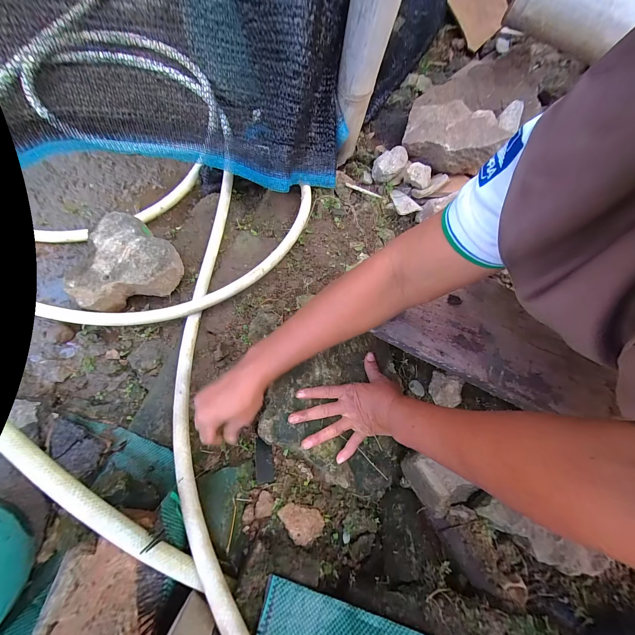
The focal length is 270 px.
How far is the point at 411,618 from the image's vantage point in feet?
0.959

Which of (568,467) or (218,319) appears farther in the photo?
(218,319)

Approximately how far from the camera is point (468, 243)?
0.749 feet

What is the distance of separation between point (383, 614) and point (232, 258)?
53.6 centimetres

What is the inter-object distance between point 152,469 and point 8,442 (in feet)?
0.526

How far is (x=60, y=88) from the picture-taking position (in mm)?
361

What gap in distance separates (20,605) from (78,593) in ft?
0.500

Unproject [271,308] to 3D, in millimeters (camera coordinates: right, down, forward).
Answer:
(-75, -15, 451)

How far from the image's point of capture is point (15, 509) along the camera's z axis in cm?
33.7

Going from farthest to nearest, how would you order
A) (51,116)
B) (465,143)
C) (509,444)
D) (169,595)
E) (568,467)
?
(465,143)
(51,116)
(169,595)
(509,444)
(568,467)

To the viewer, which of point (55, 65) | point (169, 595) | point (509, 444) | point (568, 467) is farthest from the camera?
point (55, 65)

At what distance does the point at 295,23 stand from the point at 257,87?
9.1 centimetres

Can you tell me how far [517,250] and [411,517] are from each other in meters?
0.373

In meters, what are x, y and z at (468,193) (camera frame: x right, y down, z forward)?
(0.127, -0.104, 0.229)

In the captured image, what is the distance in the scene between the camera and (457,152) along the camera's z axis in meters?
0.516

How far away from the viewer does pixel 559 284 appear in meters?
0.203

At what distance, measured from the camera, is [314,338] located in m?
0.318

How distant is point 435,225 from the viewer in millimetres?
269

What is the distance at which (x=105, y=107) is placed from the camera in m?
0.402

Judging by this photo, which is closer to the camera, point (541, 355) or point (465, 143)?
point (541, 355)

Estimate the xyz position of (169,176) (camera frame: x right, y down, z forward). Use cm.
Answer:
(-32.7, -31.0, 60.2)

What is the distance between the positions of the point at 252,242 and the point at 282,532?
0.459m

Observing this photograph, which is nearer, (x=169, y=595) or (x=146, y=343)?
(x=169, y=595)
